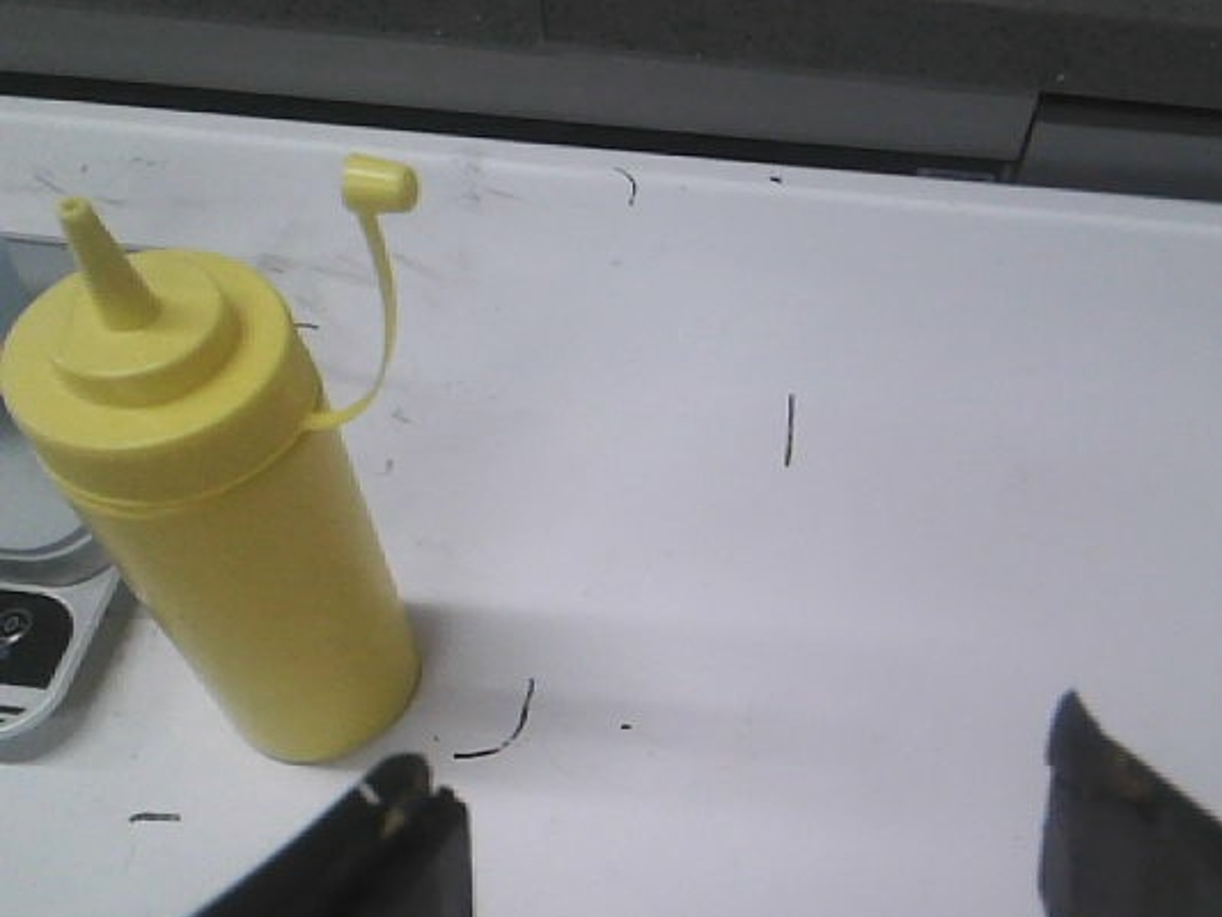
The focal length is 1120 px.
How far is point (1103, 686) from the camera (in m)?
0.385
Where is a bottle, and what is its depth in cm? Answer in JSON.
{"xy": [161, 383], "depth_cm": 23.1}
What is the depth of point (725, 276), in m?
0.496
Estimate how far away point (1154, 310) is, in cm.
49.4
